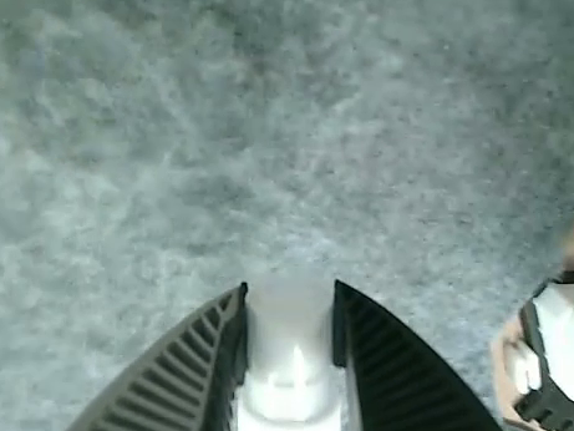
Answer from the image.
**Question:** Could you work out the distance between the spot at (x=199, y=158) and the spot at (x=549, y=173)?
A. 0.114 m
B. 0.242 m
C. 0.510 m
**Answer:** A

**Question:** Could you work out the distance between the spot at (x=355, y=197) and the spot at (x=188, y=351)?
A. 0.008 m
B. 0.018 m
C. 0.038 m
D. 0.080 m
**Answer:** D

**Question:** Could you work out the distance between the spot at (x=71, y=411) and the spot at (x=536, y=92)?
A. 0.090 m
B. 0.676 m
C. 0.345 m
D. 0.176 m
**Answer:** D

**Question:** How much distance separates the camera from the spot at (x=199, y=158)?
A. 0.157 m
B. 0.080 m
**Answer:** A

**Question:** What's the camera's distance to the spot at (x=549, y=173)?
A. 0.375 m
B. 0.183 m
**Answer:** B

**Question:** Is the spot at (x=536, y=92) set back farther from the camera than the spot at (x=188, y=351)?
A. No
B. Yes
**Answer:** B

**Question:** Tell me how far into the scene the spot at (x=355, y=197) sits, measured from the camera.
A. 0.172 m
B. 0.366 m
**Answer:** A

